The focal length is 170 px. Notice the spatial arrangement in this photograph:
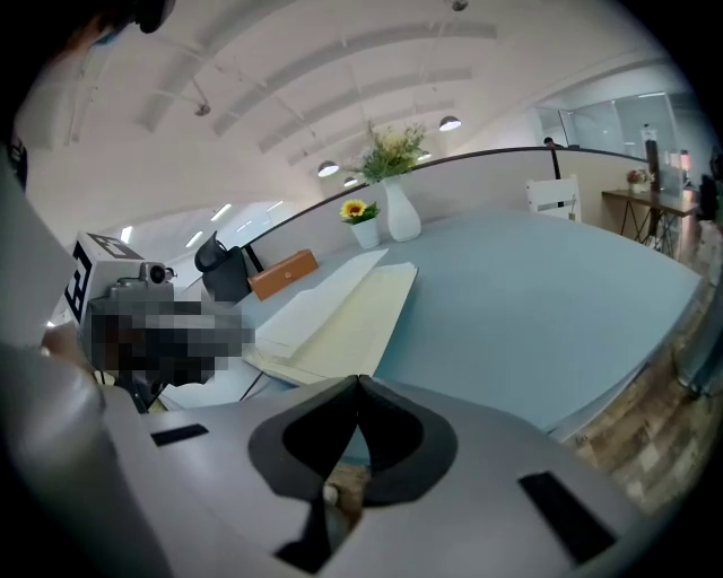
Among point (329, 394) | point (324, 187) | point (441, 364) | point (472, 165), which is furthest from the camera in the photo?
point (324, 187)

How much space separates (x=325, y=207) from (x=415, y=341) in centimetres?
77.1

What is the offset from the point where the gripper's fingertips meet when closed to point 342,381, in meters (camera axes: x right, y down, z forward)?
(-0.005, 0.002, -0.008)

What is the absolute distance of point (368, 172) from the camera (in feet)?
1.47

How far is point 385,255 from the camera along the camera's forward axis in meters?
0.43

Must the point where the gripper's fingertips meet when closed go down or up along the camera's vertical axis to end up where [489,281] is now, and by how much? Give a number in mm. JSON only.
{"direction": "up", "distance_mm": 67}

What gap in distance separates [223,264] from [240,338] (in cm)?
102.8

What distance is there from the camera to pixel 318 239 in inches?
32.19

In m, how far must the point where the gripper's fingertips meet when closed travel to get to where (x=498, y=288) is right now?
0.19

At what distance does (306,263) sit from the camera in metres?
0.59

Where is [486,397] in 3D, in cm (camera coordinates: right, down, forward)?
(8.1, 6.9, 8.6)

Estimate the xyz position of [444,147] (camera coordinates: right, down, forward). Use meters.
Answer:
(2.638, -4.630, 4.127)

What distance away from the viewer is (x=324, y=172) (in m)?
3.38

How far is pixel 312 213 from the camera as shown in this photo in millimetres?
764

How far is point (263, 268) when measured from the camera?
936 millimetres

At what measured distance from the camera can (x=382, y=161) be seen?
0.41m

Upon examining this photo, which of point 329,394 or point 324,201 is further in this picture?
point 324,201

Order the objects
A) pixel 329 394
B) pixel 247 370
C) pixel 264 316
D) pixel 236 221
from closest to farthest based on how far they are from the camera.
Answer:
pixel 329 394, pixel 247 370, pixel 264 316, pixel 236 221

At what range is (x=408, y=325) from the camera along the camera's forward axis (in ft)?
0.58

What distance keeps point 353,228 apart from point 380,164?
23.3cm

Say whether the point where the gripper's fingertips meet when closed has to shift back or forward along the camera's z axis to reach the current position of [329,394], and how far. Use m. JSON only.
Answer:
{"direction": "back", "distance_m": 0.024}

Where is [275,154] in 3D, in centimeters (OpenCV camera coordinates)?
(-216.6, -347.6, 330.1)

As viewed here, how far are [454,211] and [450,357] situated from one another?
0.77 m

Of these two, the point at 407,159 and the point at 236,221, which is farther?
the point at 236,221

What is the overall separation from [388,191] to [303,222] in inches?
19.32

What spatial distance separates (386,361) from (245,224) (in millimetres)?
5920

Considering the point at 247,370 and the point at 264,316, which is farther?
the point at 264,316
